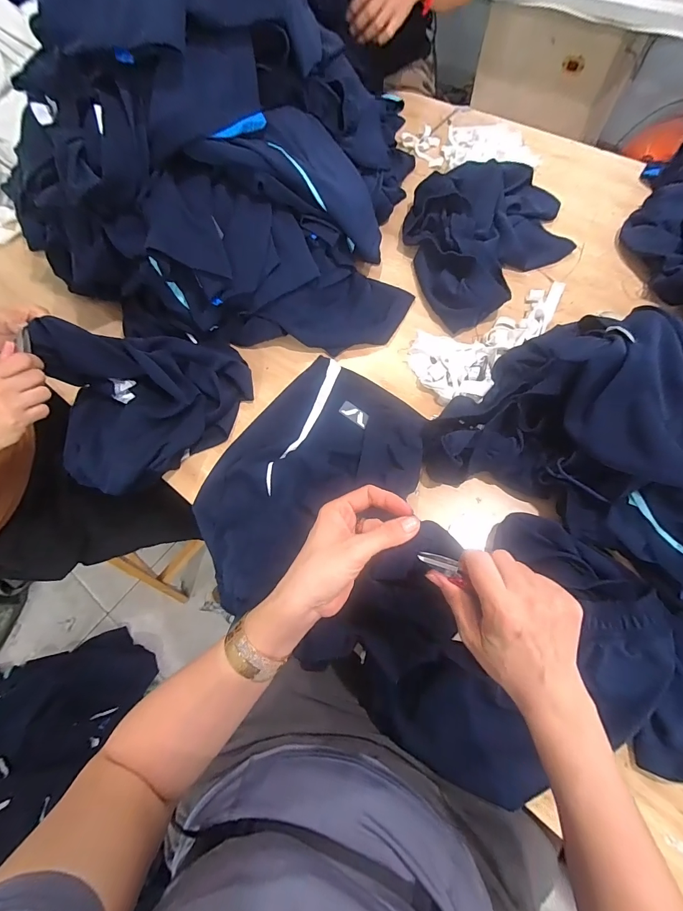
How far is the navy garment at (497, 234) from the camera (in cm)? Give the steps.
Edge pixels: (425, 300), (557, 199)
Physical span ≈ 32.4 cm
Apparent span = √((557 − 425)² + (300 − 199)²) = 166 px
Focal length ≈ 370 px
Depth = focal length × physical span / apparent span = 370 × 32.4 / 166 = 72.2 cm
